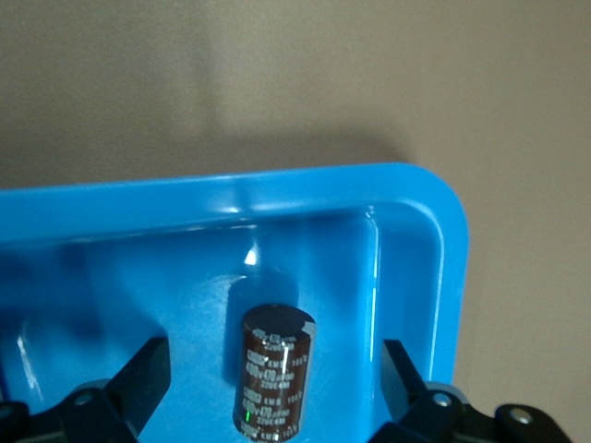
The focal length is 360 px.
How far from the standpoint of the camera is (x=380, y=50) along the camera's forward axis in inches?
5.50

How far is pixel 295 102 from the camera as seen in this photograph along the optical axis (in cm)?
13.5

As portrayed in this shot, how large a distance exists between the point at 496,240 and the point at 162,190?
0.546 ft

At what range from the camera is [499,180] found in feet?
0.575

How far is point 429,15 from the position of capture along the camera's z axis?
142mm

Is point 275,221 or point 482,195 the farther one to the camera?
point 482,195

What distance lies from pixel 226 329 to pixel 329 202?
0.243ft

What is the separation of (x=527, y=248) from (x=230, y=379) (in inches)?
6.66

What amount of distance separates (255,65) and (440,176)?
9.6 cm

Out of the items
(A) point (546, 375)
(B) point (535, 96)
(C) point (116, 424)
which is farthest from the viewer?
(A) point (546, 375)

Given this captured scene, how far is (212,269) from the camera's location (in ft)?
0.467

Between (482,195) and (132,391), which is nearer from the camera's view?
(132,391)

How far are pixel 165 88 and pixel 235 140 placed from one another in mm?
29

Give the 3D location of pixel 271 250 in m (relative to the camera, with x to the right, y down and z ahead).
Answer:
(-0.011, 0.010, 0.147)

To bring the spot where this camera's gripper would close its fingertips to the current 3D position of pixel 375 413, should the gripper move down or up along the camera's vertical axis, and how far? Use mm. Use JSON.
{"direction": "down", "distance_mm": 37}

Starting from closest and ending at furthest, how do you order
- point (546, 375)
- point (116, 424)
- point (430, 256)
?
1. point (116, 424)
2. point (430, 256)
3. point (546, 375)

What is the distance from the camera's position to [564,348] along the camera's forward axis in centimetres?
22.9

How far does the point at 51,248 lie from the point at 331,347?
0.123 m

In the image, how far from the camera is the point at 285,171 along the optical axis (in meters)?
0.110

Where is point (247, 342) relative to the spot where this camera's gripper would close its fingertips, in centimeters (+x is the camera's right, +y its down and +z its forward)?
(-0.9, -1.8, -3.1)

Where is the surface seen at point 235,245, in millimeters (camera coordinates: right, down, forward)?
(-25, 8, 142)

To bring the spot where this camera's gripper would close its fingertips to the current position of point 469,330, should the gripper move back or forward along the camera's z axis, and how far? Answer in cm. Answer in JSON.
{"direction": "forward", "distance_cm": 3.4}

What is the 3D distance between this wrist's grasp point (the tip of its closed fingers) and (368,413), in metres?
0.066

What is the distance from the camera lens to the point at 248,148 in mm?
135

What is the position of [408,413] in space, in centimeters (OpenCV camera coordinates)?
(3.0, 5.2, 9.8)

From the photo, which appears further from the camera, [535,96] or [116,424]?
[535,96]

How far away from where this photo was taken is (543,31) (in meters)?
0.160
